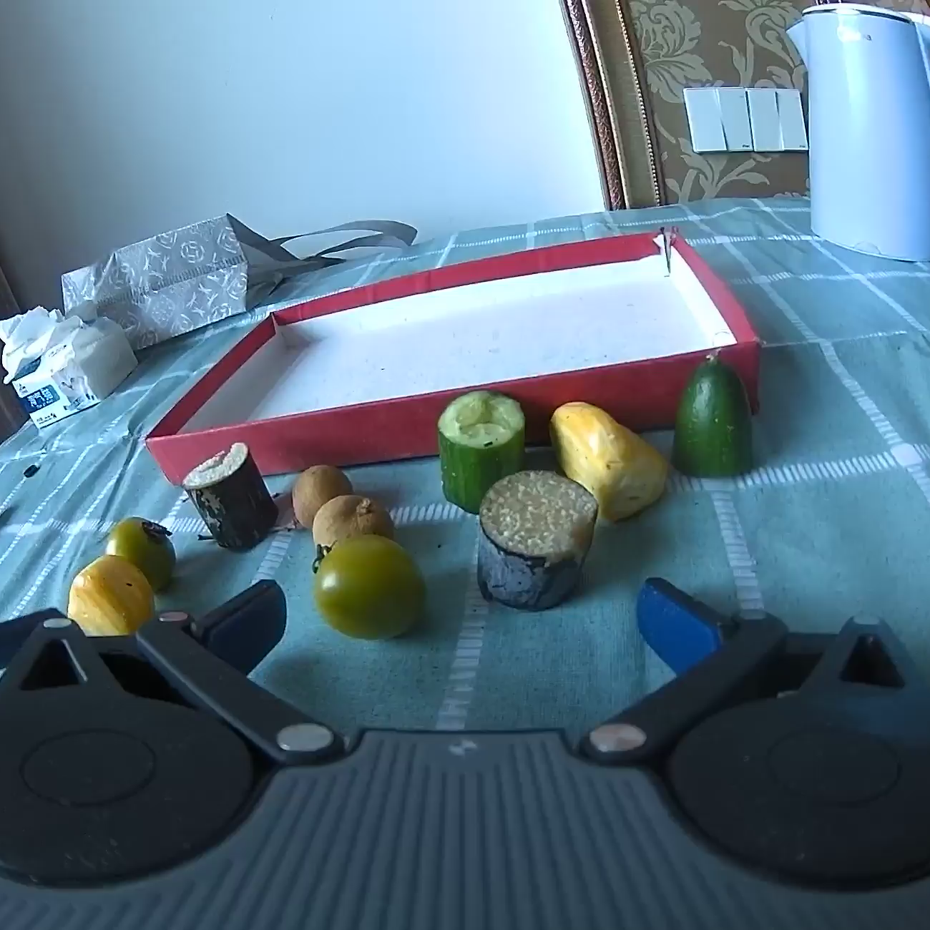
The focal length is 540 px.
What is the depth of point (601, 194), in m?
0.682
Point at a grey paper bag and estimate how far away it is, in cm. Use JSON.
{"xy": [177, 282], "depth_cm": 53.9}
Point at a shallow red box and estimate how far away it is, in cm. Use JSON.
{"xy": [351, 375], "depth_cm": 33.4}
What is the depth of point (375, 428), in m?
0.232
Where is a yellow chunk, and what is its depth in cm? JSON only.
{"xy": [601, 453], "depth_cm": 17.5}
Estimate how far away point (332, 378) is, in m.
0.339
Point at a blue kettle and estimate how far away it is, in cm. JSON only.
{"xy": [856, 176], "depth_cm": 31.5}
